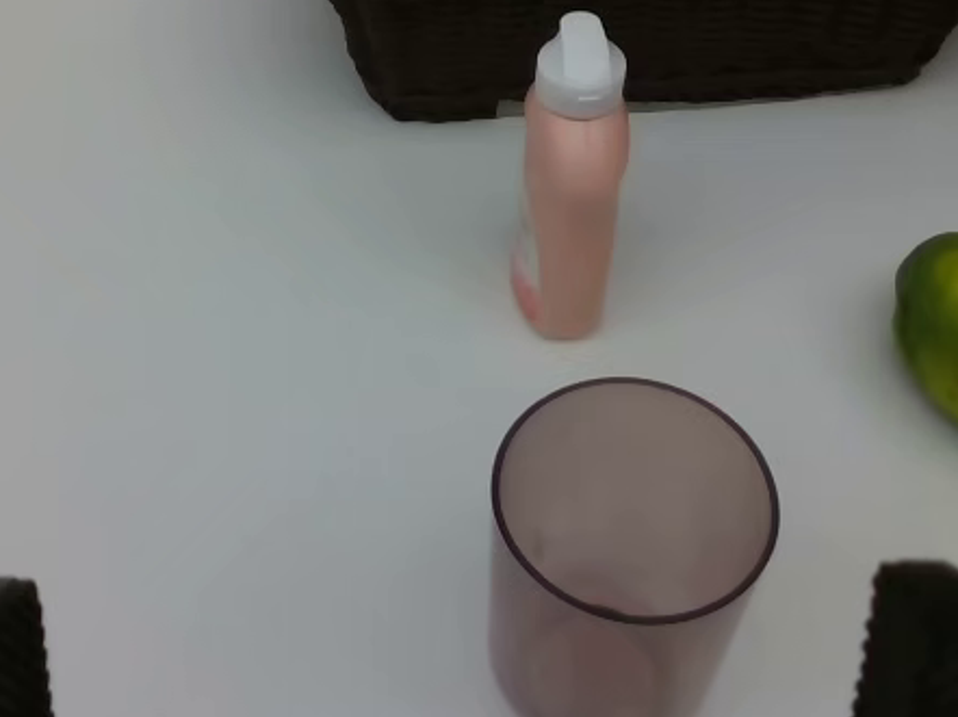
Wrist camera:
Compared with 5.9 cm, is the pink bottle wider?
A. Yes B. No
B
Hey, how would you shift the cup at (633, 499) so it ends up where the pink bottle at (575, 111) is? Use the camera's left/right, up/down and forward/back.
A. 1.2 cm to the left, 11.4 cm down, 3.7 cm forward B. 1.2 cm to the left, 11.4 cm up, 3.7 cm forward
B
